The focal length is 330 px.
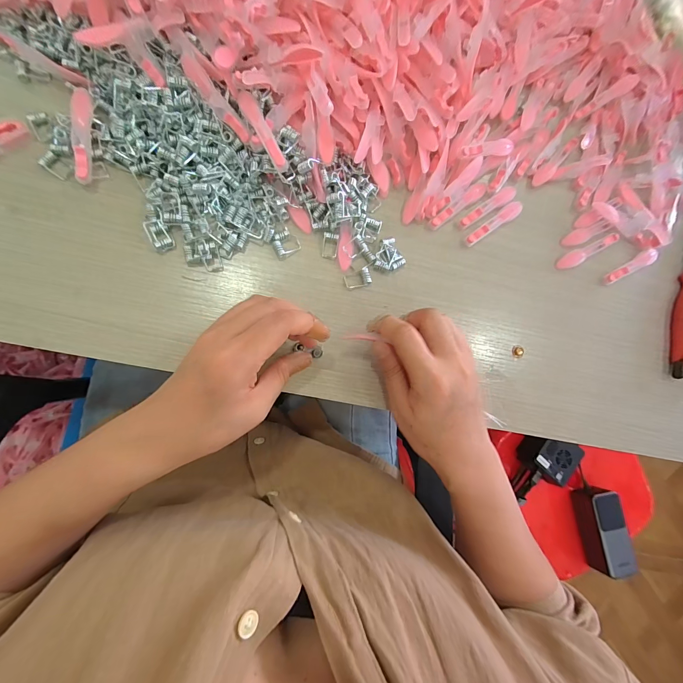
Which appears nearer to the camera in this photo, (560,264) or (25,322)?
(25,322)

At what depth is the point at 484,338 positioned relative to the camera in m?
0.307

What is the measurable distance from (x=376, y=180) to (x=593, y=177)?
0.231 metres

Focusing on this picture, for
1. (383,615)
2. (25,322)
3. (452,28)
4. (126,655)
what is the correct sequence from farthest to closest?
(452,28) > (25,322) > (383,615) > (126,655)

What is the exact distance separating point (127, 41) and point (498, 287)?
1.231 ft

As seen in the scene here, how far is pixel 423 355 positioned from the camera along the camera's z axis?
228 mm

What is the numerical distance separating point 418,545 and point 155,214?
345 mm

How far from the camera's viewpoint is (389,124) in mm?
299

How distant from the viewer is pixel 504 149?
331 millimetres

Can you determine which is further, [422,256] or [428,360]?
[422,256]

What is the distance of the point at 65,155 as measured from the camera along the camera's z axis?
0.278 meters

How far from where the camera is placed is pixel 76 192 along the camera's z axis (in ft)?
0.906

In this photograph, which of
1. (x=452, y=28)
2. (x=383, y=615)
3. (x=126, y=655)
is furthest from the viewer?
(x=452, y=28)

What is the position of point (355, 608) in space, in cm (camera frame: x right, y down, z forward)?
(0.8, 14.6, 18.1)

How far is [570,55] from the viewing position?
0.354 metres

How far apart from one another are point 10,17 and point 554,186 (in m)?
0.511

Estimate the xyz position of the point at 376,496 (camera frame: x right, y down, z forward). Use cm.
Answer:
(3.1, 13.8, 29.4)

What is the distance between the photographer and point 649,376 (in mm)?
320

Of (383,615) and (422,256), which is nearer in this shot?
(383,615)

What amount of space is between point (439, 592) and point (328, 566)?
0.243 feet

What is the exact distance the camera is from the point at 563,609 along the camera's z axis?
0.280 m

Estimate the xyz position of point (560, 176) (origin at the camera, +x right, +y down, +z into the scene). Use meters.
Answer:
(0.224, -0.169, 0.339)

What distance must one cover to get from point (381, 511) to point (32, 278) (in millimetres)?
344
